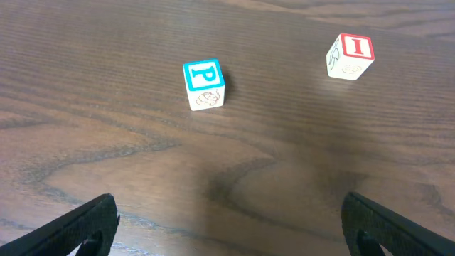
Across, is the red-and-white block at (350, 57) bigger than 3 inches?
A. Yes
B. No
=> B
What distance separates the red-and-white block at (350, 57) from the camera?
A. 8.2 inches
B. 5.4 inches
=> A
